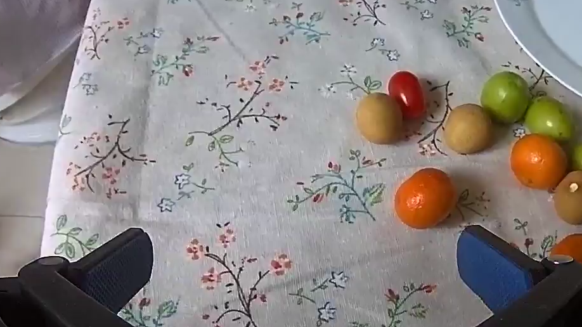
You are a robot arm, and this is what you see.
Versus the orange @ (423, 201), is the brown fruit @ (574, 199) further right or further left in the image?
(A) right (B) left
(A) right
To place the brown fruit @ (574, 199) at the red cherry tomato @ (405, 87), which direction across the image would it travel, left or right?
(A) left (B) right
(A) left
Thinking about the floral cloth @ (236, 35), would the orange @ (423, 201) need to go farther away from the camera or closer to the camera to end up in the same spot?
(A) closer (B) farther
(B) farther
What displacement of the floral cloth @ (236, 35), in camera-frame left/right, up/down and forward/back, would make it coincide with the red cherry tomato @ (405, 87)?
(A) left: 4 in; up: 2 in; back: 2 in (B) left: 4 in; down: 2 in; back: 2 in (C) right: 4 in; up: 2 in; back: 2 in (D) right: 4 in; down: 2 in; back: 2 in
(D) right: 4 in; down: 2 in; back: 2 in
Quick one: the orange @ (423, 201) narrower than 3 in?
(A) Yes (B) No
(A) Yes
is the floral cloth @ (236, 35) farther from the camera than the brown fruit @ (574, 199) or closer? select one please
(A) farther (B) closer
(A) farther
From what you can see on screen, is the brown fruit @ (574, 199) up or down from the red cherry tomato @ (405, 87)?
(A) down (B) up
(A) down
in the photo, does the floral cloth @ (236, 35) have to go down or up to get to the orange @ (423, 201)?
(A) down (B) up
(A) down
